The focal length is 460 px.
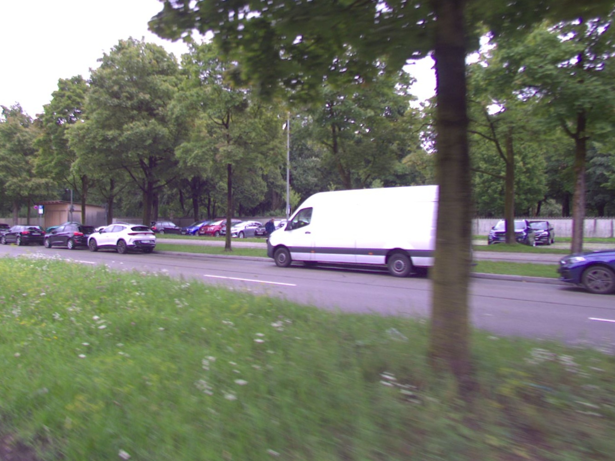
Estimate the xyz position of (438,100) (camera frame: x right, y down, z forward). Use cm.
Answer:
(99, -98, 367)

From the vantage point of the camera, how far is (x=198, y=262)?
68.4ft

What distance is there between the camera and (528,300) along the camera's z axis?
10.4 meters

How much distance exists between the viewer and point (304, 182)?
66.2 metres

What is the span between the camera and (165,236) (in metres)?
39.9

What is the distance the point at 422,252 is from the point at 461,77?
10357 mm

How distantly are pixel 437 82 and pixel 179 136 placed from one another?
21.7m

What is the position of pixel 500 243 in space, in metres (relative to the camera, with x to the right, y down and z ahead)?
(9.36, 0.61, 24.14)

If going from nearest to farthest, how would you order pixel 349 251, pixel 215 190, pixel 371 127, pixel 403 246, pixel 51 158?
pixel 403 246
pixel 349 251
pixel 371 127
pixel 51 158
pixel 215 190

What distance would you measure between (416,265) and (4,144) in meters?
34.1

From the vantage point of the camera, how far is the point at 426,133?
74.1ft

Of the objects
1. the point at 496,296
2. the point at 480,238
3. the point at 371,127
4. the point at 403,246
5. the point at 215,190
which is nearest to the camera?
the point at 480,238

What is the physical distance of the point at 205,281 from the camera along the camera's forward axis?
501 inches

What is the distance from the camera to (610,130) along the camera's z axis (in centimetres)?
1337

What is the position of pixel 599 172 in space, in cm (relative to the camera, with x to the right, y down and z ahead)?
(2781, -559, 4833)

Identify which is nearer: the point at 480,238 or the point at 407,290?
the point at 480,238

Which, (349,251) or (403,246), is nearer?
(403,246)

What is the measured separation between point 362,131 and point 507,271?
25.9 ft

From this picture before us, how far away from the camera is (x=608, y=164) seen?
158 ft

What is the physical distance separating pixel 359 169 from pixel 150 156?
35.4 ft

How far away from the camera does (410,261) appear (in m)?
13.9

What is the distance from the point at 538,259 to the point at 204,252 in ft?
50.1

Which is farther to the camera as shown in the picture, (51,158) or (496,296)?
(51,158)
